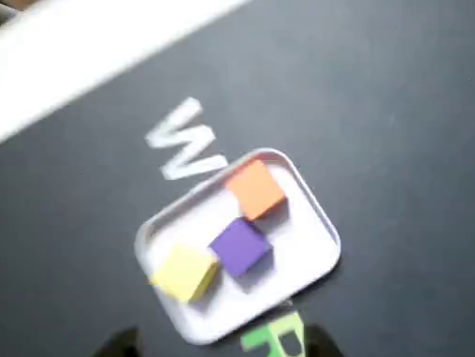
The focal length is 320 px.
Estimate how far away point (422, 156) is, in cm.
19.8
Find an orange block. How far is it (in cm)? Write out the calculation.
Pixel: (257, 192)
Edges: (241, 170), (268, 210)
Apparent size = sqrt((268 - 241)^2 + (210 - 170)^2) = 48 px
Real size: about 2.7 cm
Depth = focal length * real size / apparent size = 320 * 2.7 / 48 = 18.0 cm
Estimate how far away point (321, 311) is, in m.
0.201
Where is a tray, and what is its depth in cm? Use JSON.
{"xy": [301, 232], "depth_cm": 20.1}
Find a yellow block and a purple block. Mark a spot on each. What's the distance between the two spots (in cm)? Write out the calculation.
Yellow block: pixel (186, 274), depth: about 17.9 cm
Purple block: pixel (240, 245), depth: about 17.7 cm
Offset in the image plane: about 3.4 cm
Depth offset = 17.9 - 17.7 = 0.2 cm
Distance = sqrt(offset in the image plane^2 + depth offset^2) = sqrt(3.4^2 + 0.2^2) = 3.4 cm
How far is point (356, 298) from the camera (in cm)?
19.9
